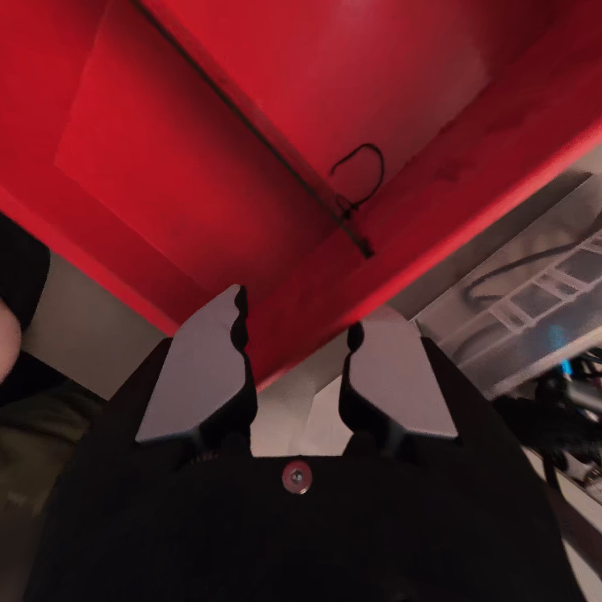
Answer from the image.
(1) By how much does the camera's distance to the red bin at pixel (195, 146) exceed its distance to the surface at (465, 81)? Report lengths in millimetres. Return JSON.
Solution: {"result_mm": 34}
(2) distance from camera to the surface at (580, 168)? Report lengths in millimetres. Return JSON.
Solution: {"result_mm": 149}
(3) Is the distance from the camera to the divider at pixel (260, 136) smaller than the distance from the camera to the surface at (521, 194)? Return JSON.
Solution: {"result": false}
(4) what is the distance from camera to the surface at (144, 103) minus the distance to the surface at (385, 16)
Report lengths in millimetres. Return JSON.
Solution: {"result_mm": 33}
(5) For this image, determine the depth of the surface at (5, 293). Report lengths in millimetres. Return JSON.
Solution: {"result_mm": 240}
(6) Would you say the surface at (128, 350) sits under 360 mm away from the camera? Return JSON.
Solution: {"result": true}
